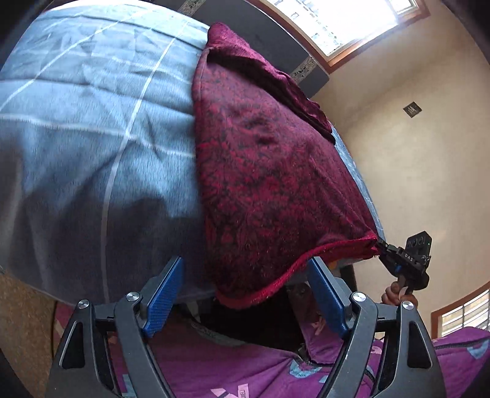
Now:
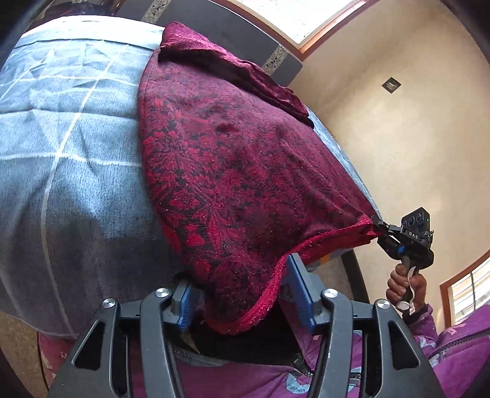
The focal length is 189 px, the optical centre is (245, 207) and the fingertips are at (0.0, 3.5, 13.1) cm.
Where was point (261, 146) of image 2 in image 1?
[294, 159]
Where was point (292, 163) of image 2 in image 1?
[316, 177]
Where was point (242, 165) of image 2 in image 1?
[280, 174]
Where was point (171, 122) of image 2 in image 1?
[224, 131]
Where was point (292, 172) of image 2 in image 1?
[316, 186]
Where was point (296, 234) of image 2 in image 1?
[314, 239]
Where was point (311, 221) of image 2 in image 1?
[327, 231]
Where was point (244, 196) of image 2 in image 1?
[280, 200]
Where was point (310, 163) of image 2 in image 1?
[330, 180]
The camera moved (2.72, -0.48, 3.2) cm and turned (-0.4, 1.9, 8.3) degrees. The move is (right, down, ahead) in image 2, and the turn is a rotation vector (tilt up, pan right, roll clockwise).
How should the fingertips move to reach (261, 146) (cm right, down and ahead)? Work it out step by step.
Same point in image 1: (294, 159)
Lens distortion: small
With the camera's turn undone = (294, 159) rotated by (0.4, -1.9, -8.3) degrees = (280, 152)
Parallax in x = 280 - 261 = 19 px
Pixels from centre = 280 - 245 = 35 px
Depth = (focal length * move right - pixels from centre * move ahead) / parallax = (189 * 2.72 - 35 * 3.2) / 19 = (514.08 - 112) / 19 = 402.08 / 19 = 21.2 cm
Right of the camera ~ 1.8 cm
Down from the camera ~ -7.1 cm
Offset = (right, down, depth) - fingertips = (1.8, -7.1, 21.2) - (0.0, 3.5, 13.1) = (1.8, -10.6, 8.1) cm
Between the fingers? no
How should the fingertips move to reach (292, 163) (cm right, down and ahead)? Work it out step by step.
Same point in image 1: (316, 177)
Lens distortion: too large to triangulate
Depth ~ 23.3 cm
Right of the camera ~ 5.9 cm
Down from the camera ~ -5.7 cm
Offset = (right, down, depth) - fingertips = (5.9, -5.7, 23.3) - (0.0, 3.5, 13.1) = (5.9, -9.2, 10.2) cm
Between the fingers? no
